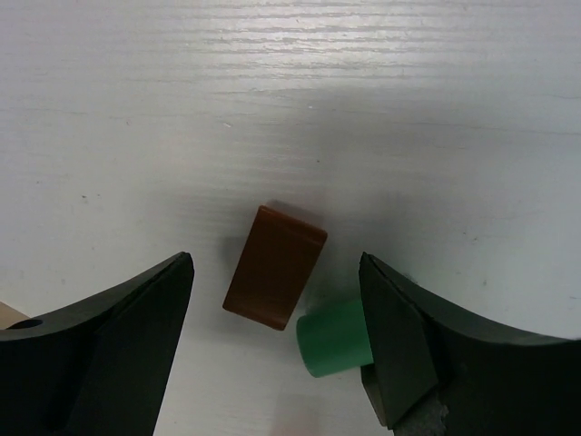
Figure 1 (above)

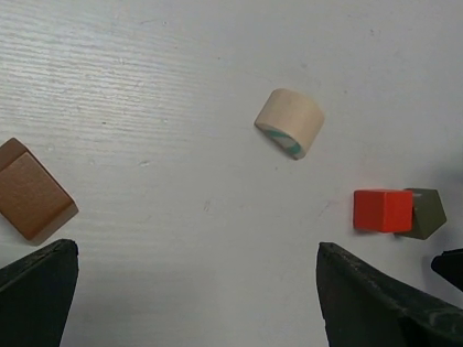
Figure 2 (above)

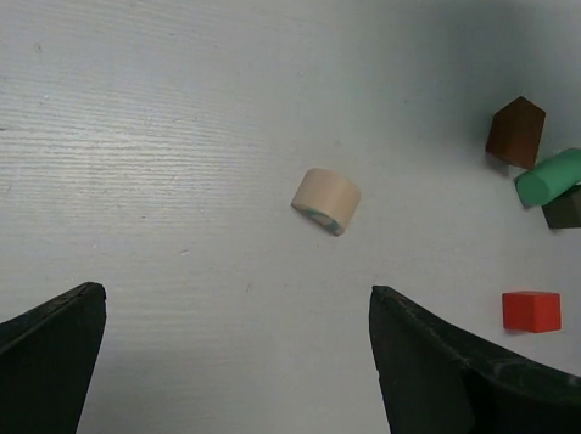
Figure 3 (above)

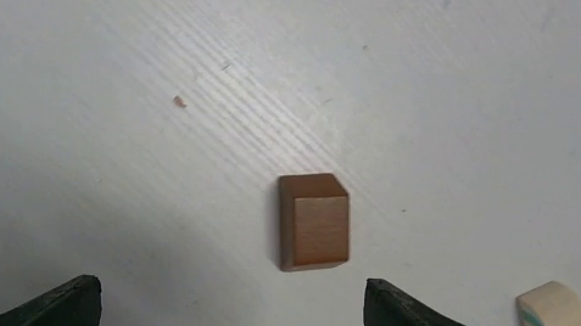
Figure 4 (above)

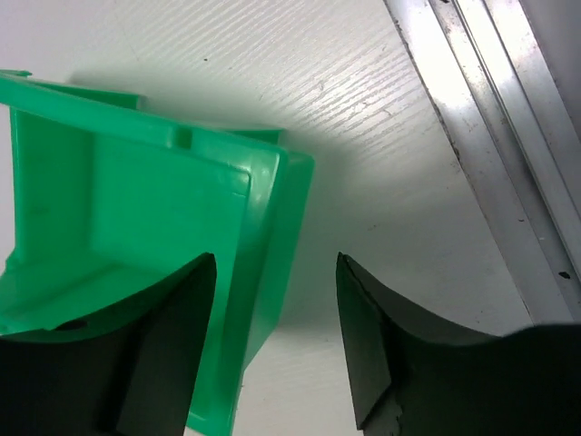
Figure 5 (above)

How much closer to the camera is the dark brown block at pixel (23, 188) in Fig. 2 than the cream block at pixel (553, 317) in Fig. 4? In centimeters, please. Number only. 7.3
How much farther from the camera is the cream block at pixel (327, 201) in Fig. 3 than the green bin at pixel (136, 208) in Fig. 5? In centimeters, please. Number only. 9.2
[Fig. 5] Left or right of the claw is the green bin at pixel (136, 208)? left
